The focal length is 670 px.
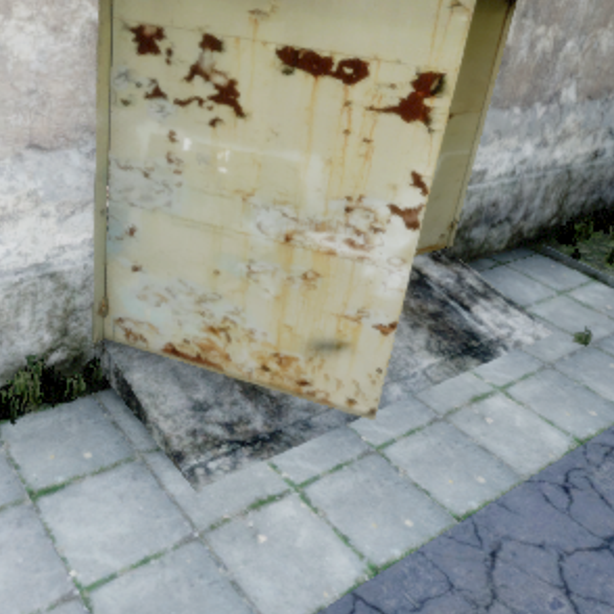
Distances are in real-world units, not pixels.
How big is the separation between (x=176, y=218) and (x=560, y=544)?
4.28m

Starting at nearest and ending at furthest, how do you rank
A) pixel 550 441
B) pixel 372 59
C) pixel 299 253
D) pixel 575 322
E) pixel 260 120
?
pixel 372 59 < pixel 260 120 < pixel 299 253 < pixel 550 441 < pixel 575 322

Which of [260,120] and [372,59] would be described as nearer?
[372,59]

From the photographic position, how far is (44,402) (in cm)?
641

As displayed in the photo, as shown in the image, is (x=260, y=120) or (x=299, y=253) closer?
(x=260, y=120)

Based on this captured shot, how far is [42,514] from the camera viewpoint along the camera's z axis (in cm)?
531

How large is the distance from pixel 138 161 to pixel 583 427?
538cm

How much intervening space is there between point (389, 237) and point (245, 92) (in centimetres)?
165

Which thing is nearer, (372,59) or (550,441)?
(372,59)

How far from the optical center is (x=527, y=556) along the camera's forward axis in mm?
5908

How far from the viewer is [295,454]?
644 centimetres

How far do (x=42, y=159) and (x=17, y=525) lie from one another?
117 inches

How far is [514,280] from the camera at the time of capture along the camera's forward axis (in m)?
10.6

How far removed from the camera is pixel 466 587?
5522 mm

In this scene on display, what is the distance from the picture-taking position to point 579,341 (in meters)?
9.15

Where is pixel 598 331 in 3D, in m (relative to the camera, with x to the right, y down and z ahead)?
(3.84, 0.26, 9.55)

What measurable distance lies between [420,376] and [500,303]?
7.47 feet

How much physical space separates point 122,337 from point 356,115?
3285 mm

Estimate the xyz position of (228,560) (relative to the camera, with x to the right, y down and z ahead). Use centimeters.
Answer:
(-63, 191, 529)

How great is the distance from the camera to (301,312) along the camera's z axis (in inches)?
238

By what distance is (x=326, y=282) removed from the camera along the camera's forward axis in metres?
5.84

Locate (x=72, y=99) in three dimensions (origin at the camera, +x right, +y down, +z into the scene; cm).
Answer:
(-200, -177, 533)

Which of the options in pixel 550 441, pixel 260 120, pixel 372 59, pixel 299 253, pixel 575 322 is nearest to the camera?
pixel 372 59
